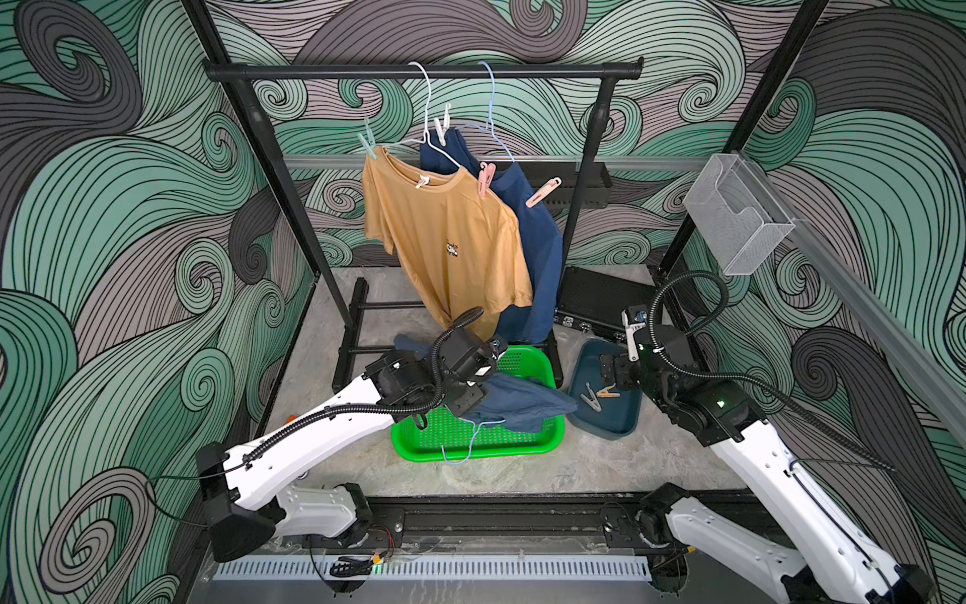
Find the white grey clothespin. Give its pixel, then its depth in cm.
(592, 399), 91.9 cm
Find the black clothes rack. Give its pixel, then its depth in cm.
(348, 350), 98.8 cm
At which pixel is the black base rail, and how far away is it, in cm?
(446, 525), 76.2 cm
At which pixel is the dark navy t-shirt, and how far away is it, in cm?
(510, 183), 64.0 cm
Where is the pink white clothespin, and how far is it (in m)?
(545, 191), 0.583 m
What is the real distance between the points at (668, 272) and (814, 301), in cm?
53.4
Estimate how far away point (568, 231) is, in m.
0.802
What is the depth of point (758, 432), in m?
0.449
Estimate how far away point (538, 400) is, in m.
0.830
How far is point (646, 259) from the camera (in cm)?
126.2
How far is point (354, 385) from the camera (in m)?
0.459
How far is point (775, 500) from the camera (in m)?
0.424
